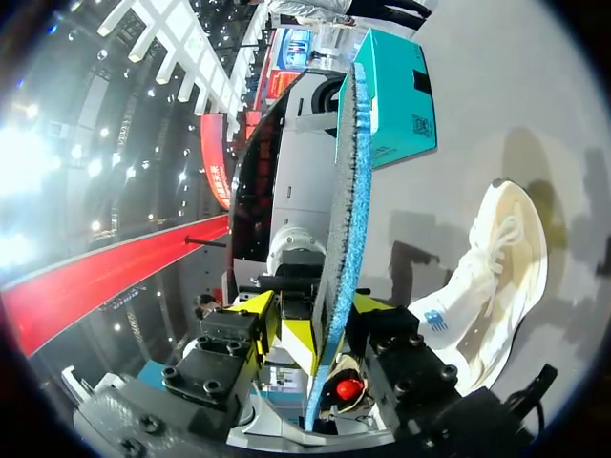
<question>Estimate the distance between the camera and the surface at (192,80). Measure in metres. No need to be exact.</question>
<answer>Approximately 4.7 m</answer>
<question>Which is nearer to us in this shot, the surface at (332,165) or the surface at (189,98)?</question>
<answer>The surface at (332,165)</answer>
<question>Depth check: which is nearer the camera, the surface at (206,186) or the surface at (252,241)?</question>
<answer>The surface at (252,241)</answer>
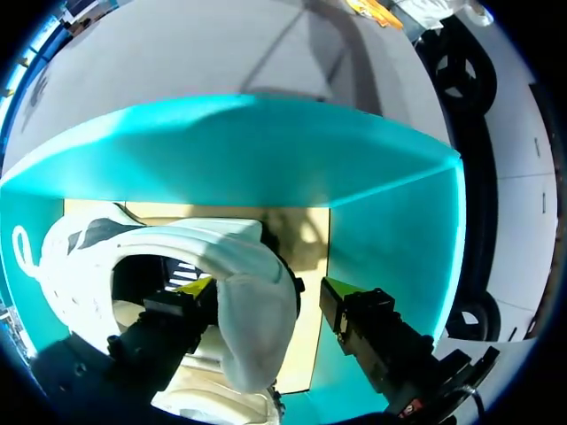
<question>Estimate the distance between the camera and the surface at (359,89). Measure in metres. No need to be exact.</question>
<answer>Approximately 0.2 m</answer>
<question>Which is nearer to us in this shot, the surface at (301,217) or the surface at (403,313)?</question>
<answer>The surface at (403,313)</answer>
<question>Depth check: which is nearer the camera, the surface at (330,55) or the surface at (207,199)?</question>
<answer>The surface at (207,199)</answer>
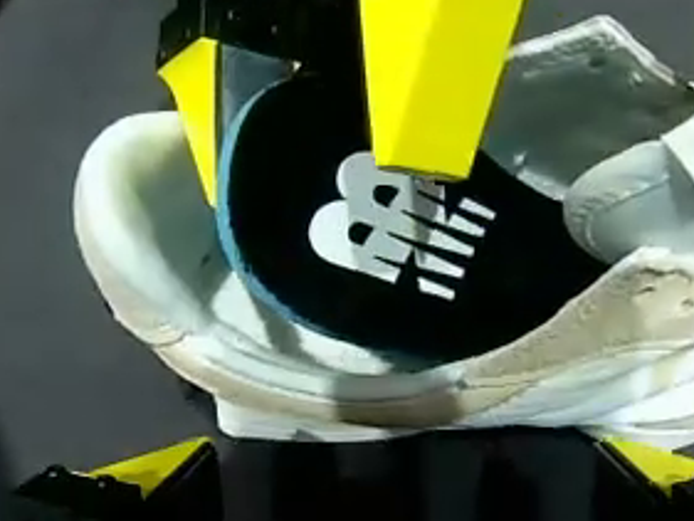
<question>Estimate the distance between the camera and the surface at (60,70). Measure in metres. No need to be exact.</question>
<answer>Approximately 0.3 m</answer>
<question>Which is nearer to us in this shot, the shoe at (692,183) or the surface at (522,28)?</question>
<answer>The shoe at (692,183)</answer>
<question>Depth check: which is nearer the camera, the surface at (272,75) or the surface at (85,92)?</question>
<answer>The surface at (272,75)</answer>
